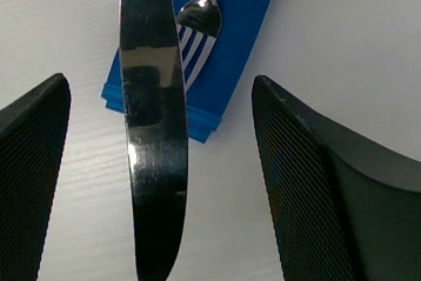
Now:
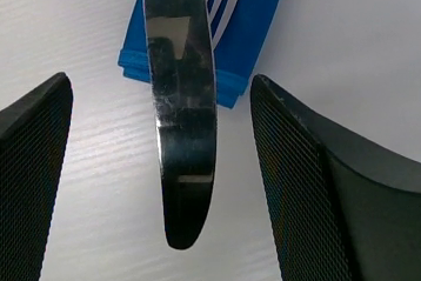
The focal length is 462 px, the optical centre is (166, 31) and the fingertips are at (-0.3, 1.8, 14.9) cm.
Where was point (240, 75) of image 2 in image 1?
[212, 113]
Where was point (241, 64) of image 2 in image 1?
[215, 101]
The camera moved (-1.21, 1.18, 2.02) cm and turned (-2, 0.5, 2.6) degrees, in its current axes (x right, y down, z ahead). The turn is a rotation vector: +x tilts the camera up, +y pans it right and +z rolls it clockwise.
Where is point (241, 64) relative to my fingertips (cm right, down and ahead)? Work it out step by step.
Match in image 1: (215, 101)
Lens distortion: small
Without the rotation = (215, 101) rotated by (2, -0.5, -2.6) degrees = (213, 82)
Shift in x = 213 - 241 = -28 px
Pixels from centre = 213 - 166 = 47 px
Depth = (focal length * move right - pixels from centre * move ahead) / shift = (462 * (-1.21) - 47 * 2.02) / (-28) = (-559.02 - 94.94) / (-28) = -653.96 / (-28) = 23.4 cm
Right of the camera = (x - centre x) * depth / focal length = (241 - 166) * 23.4 / 462 = 3.8 cm
Down from the camera = (y - centre y) * depth / focal length = (64 - 31) * 23.4 / 462 = 1.7 cm
Offset = (right, down, depth) - fingertips = (3.8, 1.7, 23.4) - (-0.3, 1.8, 14.9) = (4.1, -0.1, 8.5) cm
Between the fingers? no
